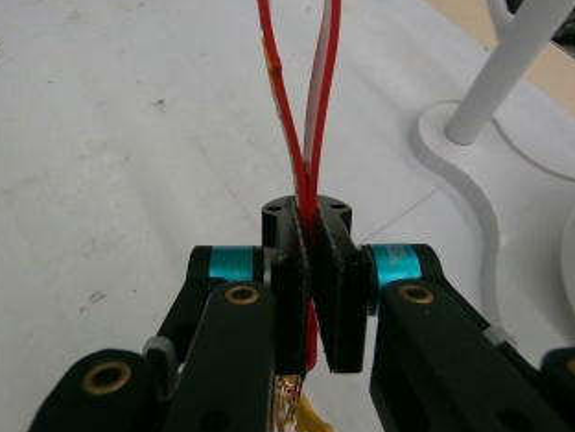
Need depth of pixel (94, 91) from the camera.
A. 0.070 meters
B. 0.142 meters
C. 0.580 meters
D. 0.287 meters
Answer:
D. 0.287 meters
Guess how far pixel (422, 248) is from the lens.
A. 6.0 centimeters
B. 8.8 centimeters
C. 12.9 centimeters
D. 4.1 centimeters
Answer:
B. 8.8 centimeters
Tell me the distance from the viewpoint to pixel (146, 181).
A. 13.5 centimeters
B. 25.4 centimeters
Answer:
B. 25.4 centimeters
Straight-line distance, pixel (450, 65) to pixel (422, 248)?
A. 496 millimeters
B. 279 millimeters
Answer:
B. 279 millimeters
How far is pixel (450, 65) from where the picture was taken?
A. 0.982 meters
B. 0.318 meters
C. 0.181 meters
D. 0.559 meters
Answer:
B. 0.318 meters
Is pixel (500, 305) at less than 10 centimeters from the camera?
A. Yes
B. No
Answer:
B. No
